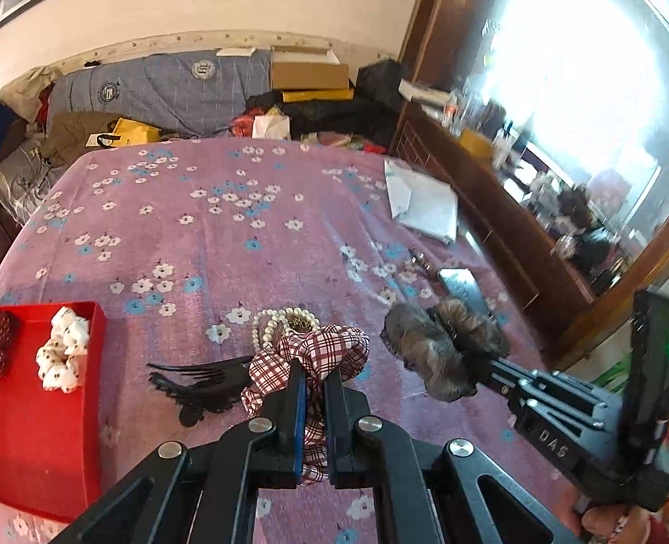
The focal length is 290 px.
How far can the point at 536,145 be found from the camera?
26.82 inches

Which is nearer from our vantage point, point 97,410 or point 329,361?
point 329,361

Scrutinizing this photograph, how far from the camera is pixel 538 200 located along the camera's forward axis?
0.549m

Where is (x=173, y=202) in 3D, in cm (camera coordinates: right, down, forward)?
(-25.7, -11.6, 41.2)

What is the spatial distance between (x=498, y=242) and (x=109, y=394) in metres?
0.783

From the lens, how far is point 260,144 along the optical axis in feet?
1.907

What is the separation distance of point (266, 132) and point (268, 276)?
874mm

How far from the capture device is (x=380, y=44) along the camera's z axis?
1344mm

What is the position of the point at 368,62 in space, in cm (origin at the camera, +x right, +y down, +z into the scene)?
(22.4, -125.0, 141.1)

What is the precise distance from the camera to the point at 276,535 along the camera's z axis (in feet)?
0.554

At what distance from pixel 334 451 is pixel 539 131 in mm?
995

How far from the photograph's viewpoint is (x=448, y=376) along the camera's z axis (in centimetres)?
17.2

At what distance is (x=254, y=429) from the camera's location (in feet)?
0.244

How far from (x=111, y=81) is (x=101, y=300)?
1591 mm

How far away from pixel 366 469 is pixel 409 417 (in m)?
0.247

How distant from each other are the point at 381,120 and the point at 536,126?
75.3 cm

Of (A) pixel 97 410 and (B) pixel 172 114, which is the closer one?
(A) pixel 97 410

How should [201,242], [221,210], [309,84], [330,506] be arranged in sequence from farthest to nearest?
[309,84]
[221,210]
[201,242]
[330,506]

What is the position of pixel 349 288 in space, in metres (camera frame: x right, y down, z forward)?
(0.019, 0.021, 0.376)

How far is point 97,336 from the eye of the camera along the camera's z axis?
222 mm

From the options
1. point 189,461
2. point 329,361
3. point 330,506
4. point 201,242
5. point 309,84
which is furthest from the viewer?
point 309,84

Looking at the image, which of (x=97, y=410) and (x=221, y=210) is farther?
(x=221, y=210)

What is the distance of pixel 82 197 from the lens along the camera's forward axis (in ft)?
1.221
